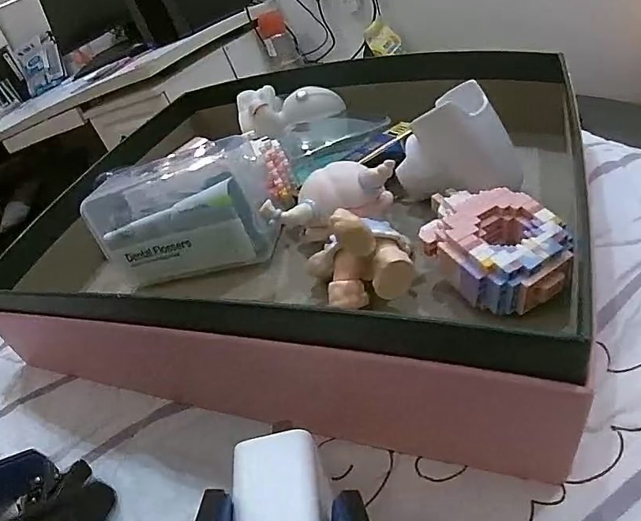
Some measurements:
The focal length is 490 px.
Q1. ok so pixel <414, 80> and pixel <223, 292>, which one is further away from the camera in this shot
Return JSON.
A1. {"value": "pixel <414, 80>"}

Q2. From this vantage point, how far off is the white cup? In inches, please. Return JSON.
A2. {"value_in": 8.2}

Q3. Find the block-built donut and give the pixel. Return JSON.
A3. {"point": [500, 246]}

Q4. Is a pink box in the frame? Return JSON.
A4. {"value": true}

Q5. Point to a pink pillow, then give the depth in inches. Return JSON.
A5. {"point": null, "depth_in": null}

Q6. When you look at this photo, can you tell me which of the two, pixel <168, 402> or the doll at <351, 223>, is positioned farther away from the camera that took it? Return JSON.
A6. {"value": "pixel <168, 402>"}

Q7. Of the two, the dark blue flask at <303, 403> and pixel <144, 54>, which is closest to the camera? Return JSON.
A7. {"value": null}

